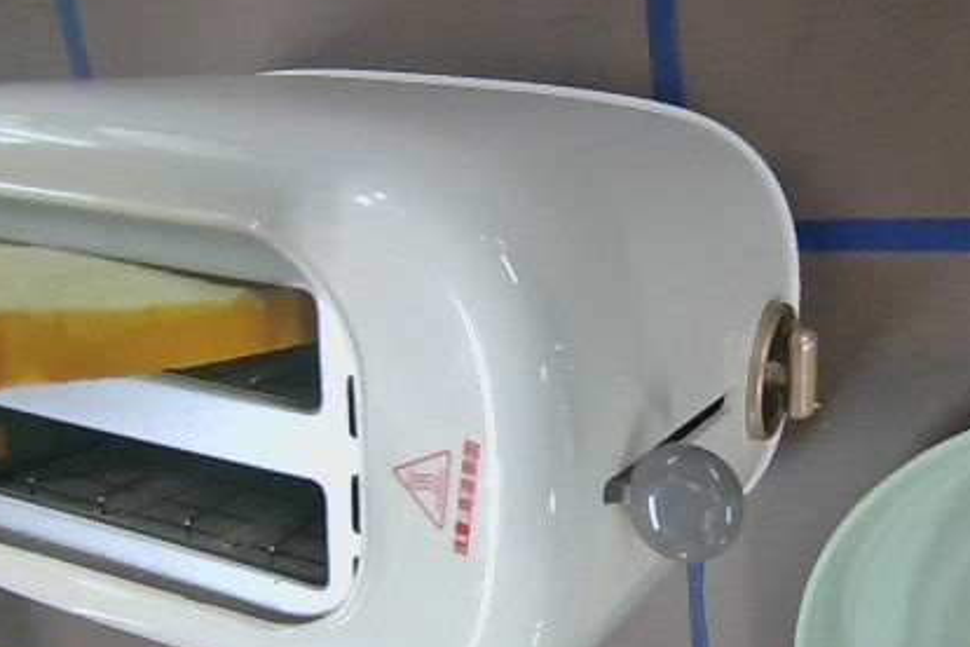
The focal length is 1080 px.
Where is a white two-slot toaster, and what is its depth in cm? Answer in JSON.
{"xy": [547, 273], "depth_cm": 19.8}
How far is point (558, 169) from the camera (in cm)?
22.3
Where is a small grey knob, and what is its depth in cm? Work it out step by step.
Position in the image: (687, 502)
Opposite edges: (642, 458), (728, 545)
Span in pixels = sqrt((728 - 642)^2 + (545 - 458)^2) = 122 px
Physical span ≈ 2.4 cm
Depth = focal length * physical span / span in pixels = 1080 * 2.4 / 122 = 21.2 cm
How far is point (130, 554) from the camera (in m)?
0.26
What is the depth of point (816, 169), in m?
0.33
